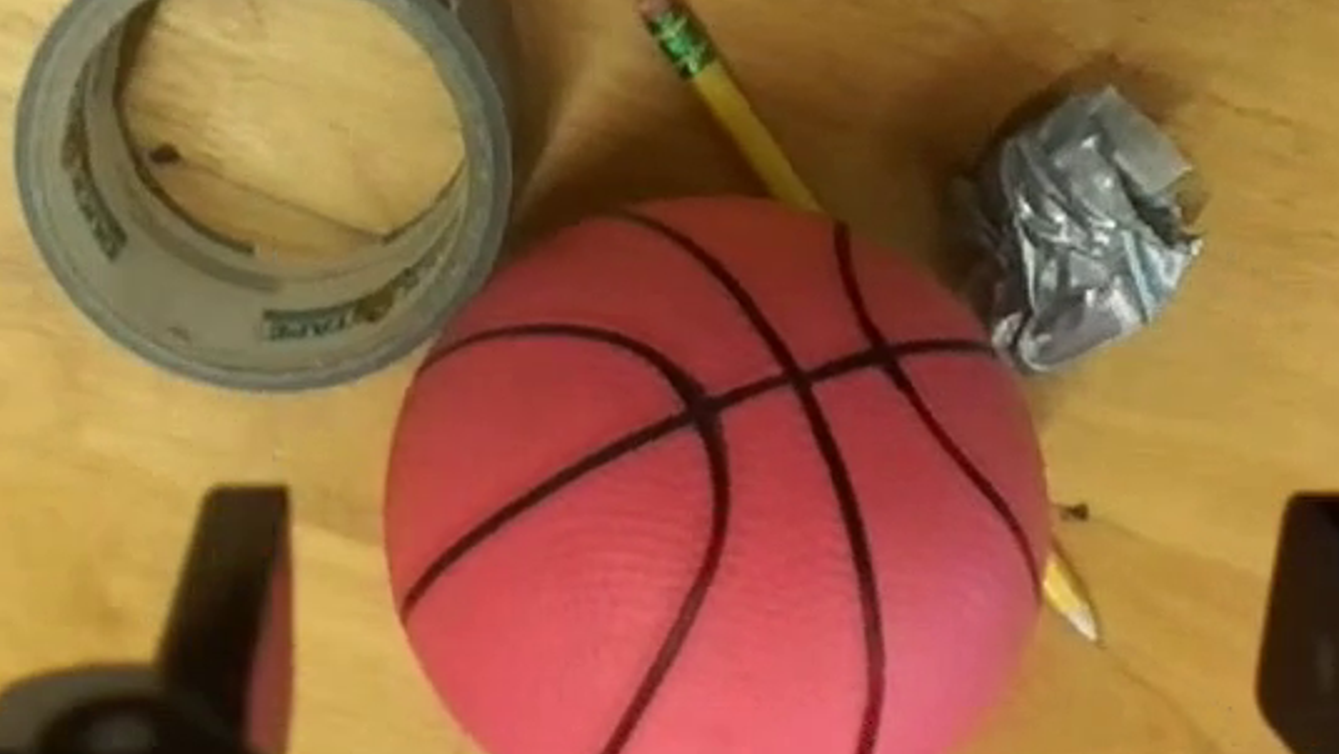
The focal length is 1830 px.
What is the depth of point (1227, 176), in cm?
36.3
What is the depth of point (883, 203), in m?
0.37
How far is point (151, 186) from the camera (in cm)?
38.3
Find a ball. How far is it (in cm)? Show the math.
Pixel: (723, 538)
Opposite edges: (417, 369), (1010, 675)
Size in pixels = √((1010 - 417)² + (675 - 369)²) = 667 px
Real size ≈ 11.2 cm
Depth = focal length × real size / size in pixels = 1830 × 11.2 / 667 = 30.7 cm
